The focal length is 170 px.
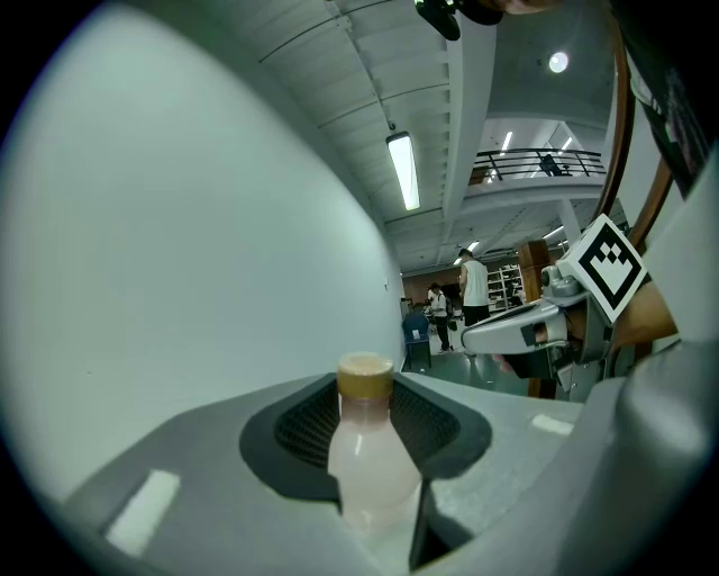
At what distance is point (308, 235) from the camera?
0.782 metres

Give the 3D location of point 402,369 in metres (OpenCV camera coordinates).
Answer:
(0.550, 1.077, 2.134)

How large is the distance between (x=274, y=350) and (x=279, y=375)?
8.2 centimetres

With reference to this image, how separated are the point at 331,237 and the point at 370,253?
2.453 feet

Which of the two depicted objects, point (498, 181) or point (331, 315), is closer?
point (331, 315)

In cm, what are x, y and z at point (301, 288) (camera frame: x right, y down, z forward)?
(-24.7, -0.5, 67.3)

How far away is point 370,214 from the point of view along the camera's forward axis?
204.8cm

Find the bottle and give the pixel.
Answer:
(370, 474)

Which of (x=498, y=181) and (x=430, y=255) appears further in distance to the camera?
(x=430, y=255)

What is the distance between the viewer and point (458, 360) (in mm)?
2135

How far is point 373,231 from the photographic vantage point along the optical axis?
2.017 meters

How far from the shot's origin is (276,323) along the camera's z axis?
52.2 cm

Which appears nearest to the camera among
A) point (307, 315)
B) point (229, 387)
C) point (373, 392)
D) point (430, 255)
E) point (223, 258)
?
point (373, 392)

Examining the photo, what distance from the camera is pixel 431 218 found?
2.700m

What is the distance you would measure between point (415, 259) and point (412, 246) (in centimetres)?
33.8

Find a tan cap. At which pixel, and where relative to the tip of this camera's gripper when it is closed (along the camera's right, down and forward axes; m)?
(365,378), offset (-0.006, -0.004, -0.022)

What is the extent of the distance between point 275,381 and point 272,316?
207 millimetres

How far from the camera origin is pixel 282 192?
641 millimetres

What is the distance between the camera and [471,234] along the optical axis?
3619 mm
